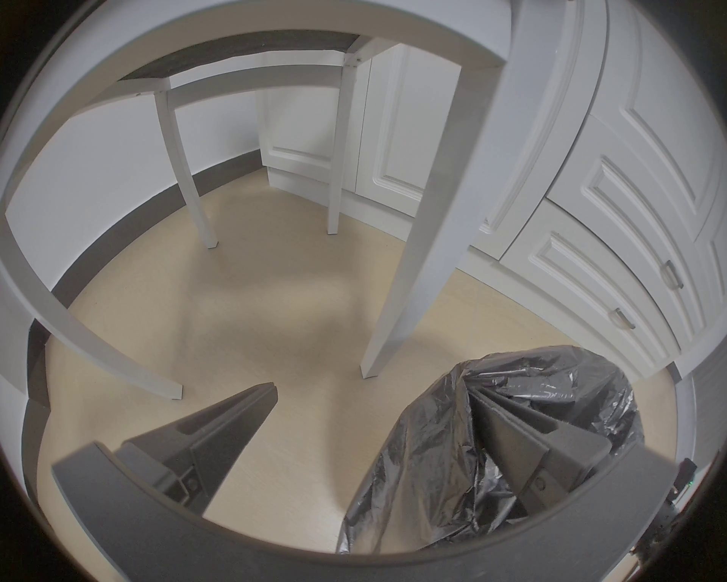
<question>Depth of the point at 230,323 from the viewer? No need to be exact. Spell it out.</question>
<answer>Three hundred twenty-four millimetres</answer>
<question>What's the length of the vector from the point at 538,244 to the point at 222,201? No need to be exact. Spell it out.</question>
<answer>Nine hundred forty-two millimetres</answer>
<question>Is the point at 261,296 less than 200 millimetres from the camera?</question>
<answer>No</answer>
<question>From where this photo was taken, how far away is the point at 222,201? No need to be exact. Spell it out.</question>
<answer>Five hundred seventy-two millimetres</answer>
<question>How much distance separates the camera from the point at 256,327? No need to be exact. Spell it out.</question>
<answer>Three hundred twenty-eight millimetres</answer>
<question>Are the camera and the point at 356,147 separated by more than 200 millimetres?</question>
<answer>Yes</answer>
